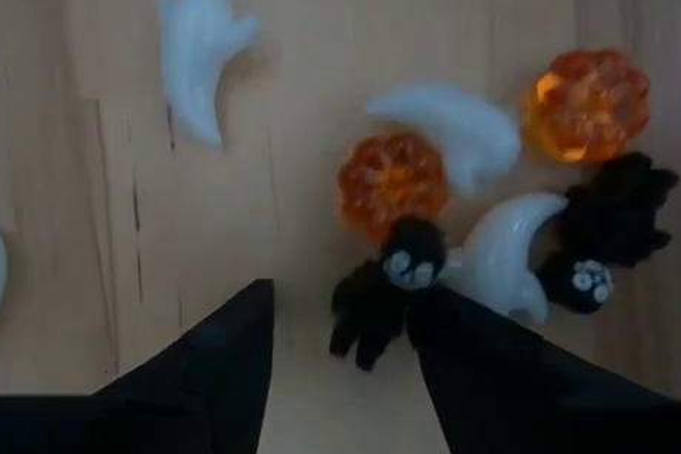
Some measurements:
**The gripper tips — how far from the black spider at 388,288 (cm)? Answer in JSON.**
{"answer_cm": 1.7}

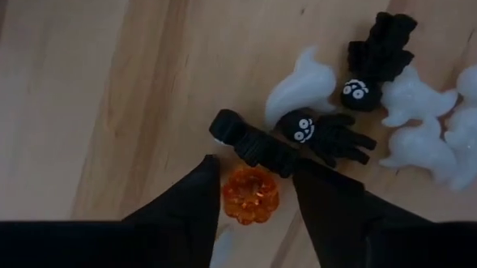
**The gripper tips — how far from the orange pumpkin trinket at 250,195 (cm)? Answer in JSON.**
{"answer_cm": 1.6}

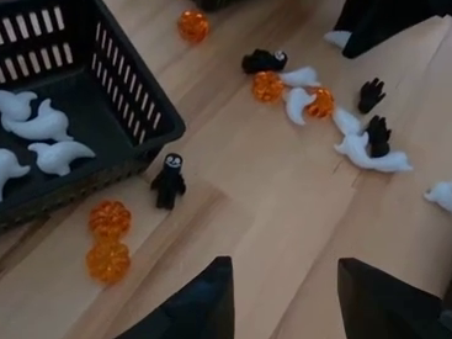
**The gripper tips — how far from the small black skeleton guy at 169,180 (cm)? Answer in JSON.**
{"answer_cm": 15.2}

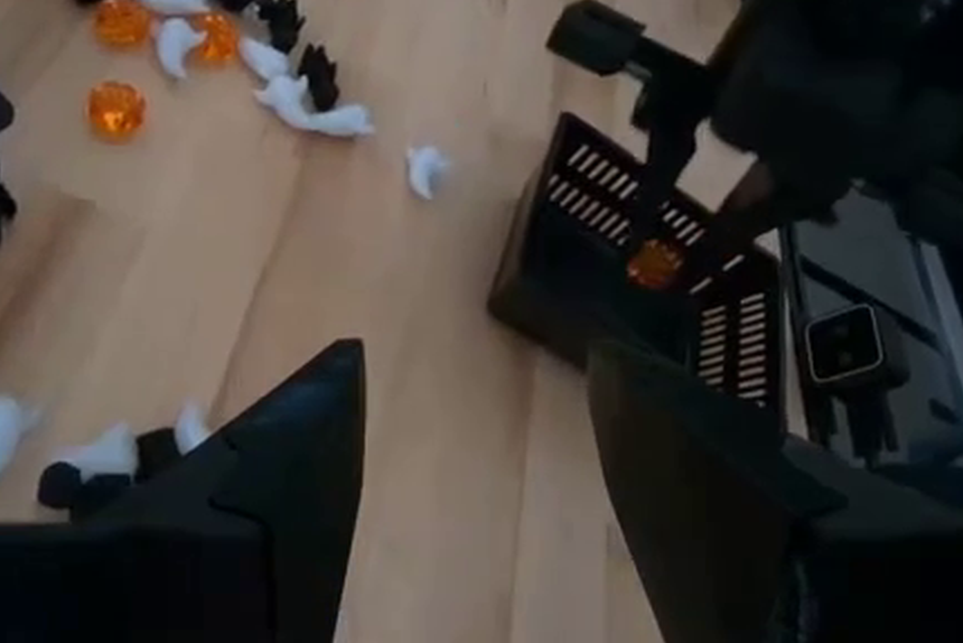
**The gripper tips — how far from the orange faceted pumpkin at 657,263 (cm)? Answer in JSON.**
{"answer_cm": 26.5}

